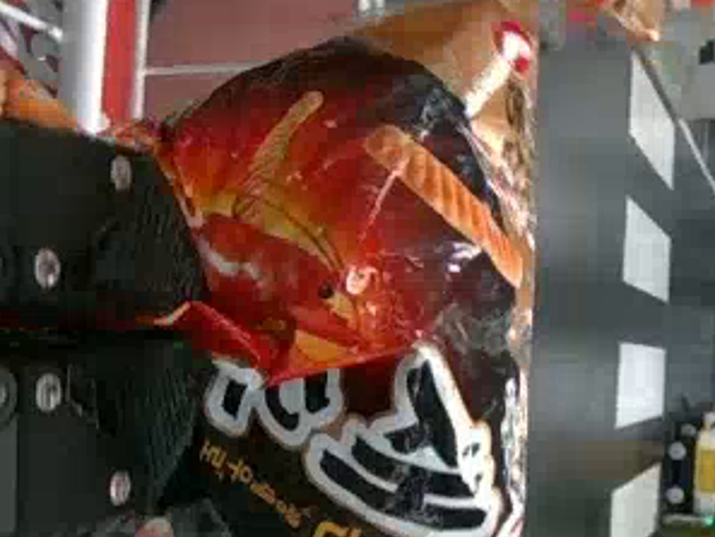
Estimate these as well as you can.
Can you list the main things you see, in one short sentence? I see a shiny snack bag, black gripper fingers with metal screws, tan packaging behind the bag, and a grey area with white squares.
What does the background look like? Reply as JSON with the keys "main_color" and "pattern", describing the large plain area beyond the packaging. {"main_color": "dark grey", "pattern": "a row of white four-sided patches"}
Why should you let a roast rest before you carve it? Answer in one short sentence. Resting helps the meat hold on to its juices, so less runs out when it is cut.
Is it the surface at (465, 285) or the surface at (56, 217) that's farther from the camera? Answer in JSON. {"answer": "surface at (465, 285)"}
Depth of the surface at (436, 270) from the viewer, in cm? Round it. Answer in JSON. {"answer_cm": 17}
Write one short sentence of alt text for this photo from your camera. A sideways view of a glossy red and black snack bag with a shrimp picture, next to black gripper fingers.
